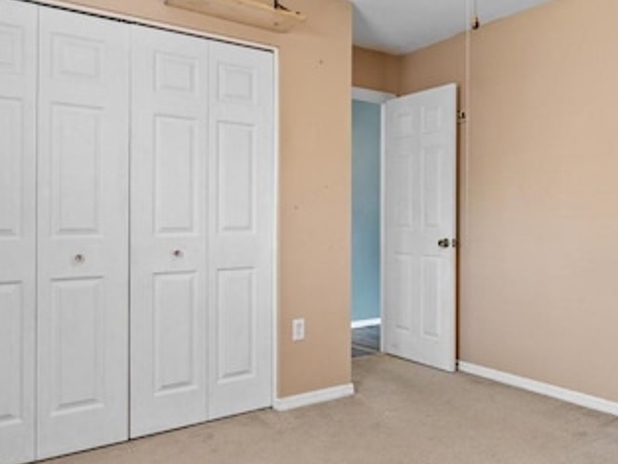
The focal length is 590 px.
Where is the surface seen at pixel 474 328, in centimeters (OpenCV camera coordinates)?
(116, 67, 397)

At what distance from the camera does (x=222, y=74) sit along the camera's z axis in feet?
10.6

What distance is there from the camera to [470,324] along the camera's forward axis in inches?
158

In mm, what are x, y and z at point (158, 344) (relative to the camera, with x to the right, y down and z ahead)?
(-712, 556, 3069)

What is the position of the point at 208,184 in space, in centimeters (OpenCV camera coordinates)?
(-49, -24, 318)

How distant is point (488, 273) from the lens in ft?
12.7

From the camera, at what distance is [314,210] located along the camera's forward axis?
11.5ft

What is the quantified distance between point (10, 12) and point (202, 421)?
6.75 ft

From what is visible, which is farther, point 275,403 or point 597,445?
point 275,403

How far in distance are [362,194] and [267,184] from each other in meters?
2.87

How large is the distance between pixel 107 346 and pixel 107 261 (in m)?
0.39

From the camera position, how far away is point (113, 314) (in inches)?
116

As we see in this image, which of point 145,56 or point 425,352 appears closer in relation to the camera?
point 145,56

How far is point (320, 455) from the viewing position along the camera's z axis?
2685mm

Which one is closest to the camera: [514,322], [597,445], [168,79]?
[597,445]

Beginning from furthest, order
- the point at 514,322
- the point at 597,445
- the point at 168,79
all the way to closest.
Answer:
the point at 514,322, the point at 168,79, the point at 597,445

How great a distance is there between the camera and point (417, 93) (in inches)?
171

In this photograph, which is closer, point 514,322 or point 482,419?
point 482,419

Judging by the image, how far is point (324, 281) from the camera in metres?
3.54

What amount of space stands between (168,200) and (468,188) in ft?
6.70

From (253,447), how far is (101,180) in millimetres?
1414

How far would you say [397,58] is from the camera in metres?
4.70

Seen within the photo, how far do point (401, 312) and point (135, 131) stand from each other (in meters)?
2.42
